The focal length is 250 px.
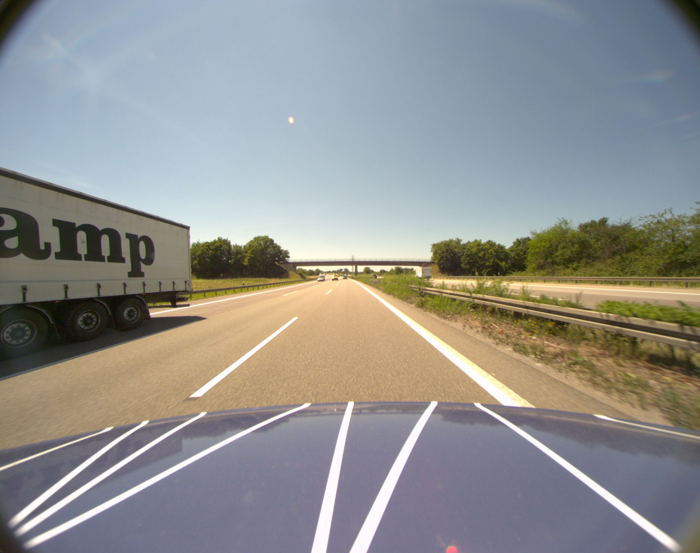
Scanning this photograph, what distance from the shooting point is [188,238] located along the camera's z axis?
1100 centimetres

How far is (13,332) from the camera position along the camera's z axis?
522cm

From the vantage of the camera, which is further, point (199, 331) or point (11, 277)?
point (199, 331)

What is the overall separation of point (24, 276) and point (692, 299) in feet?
81.3

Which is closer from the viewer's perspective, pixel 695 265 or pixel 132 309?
pixel 132 309

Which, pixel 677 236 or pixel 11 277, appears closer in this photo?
pixel 11 277

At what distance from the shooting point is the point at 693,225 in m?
26.3

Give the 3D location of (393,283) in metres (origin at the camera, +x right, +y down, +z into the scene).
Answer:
(4.04, 0.45, 23.68)

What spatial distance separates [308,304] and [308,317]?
16.1 ft

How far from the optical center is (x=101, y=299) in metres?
7.00

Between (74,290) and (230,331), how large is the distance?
389cm

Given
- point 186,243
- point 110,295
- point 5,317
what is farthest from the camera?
point 186,243

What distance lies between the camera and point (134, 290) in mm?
8112

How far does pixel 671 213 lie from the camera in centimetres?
2569

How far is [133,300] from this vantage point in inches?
335

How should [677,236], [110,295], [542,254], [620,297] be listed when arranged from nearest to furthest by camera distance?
[110,295] → [620,297] → [677,236] → [542,254]

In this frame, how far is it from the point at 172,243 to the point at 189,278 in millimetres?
1722

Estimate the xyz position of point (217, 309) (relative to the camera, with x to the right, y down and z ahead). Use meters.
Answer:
(-7.47, 1.69, 13.72)

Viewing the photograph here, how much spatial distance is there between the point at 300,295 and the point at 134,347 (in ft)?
51.0

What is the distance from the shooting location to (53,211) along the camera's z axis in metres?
6.00

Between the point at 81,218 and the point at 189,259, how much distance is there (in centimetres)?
442

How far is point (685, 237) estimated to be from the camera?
23567 mm

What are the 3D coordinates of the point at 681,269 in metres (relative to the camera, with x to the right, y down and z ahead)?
(32.83, -0.99, 24.41)
